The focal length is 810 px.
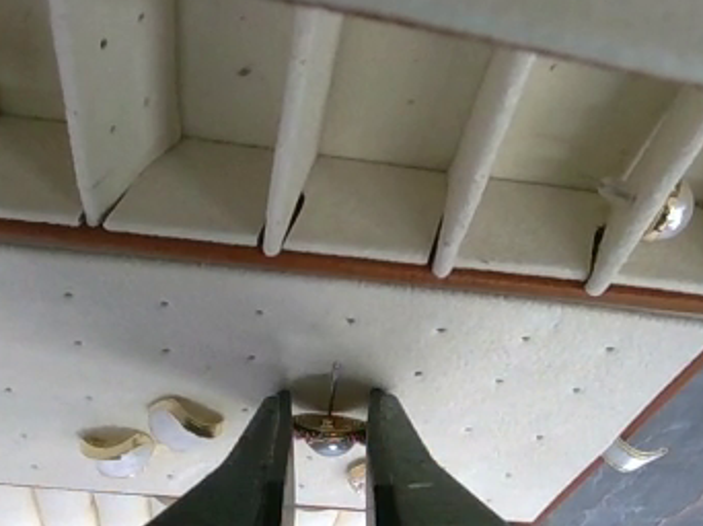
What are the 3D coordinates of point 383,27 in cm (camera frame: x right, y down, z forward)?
(0.4, -3.1, 10.8)

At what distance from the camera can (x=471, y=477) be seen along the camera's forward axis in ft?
0.568

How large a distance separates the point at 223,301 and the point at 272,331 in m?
0.011

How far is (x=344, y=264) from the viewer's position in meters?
0.120

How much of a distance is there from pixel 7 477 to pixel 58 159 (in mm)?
95

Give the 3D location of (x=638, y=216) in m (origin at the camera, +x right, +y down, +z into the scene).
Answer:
(0.039, -0.006, 0.111)

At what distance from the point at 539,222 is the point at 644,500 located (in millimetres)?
159

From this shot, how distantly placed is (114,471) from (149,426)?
0.055ft

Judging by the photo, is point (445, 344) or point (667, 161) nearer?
point (667, 161)

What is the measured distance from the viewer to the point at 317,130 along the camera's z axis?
118 mm

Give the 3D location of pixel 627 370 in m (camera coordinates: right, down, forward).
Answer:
(0.047, 0.019, 0.138)

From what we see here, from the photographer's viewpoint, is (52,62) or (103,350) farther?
(103,350)

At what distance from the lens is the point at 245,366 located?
0.141 m

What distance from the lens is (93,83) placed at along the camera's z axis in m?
0.099

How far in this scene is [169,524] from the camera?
0.083 metres

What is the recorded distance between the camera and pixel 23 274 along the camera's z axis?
0.122 meters

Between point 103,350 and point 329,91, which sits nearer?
point 329,91

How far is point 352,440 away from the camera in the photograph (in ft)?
0.503

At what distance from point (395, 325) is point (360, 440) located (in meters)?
0.034

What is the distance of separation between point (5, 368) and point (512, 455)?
0.100 meters

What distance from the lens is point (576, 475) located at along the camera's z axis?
171 millimetres
